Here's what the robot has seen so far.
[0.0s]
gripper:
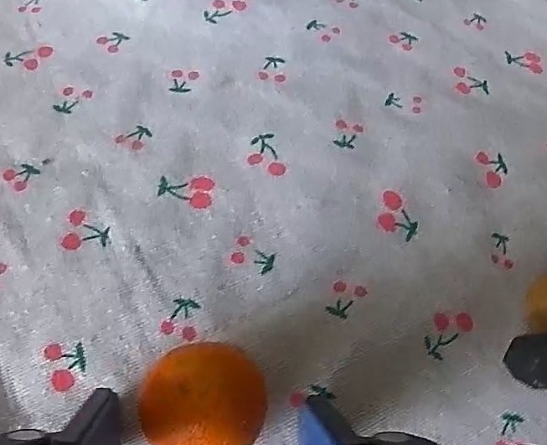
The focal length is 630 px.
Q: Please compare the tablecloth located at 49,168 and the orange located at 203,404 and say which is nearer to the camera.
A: the orange
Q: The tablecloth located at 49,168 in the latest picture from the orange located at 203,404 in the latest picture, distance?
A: 0.103 meters
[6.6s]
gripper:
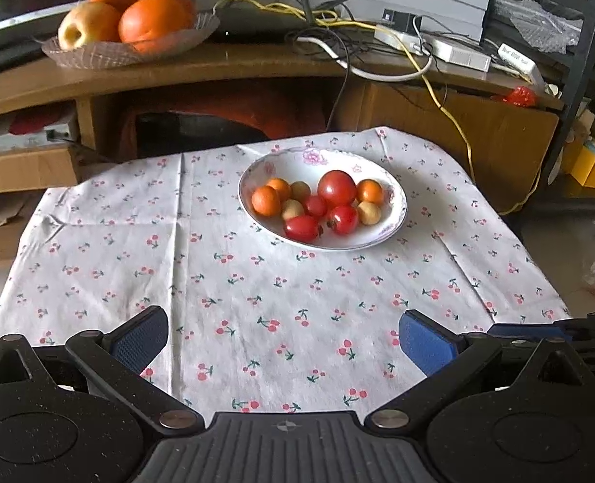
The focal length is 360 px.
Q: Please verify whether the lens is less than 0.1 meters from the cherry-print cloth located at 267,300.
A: nope
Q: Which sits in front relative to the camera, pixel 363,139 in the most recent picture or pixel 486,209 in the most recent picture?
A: pixel 486,209 in the most recent picture
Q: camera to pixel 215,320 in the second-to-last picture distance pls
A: 0.177 meters
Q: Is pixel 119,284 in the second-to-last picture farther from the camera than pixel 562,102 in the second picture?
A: nope
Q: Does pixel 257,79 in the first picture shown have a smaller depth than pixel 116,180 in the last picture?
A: yep
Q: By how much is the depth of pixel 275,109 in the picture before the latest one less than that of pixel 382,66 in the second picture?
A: 0.234 meters
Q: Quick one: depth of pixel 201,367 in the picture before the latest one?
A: 0.139 meters
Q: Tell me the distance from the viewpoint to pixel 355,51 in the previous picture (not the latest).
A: 0.239 meters
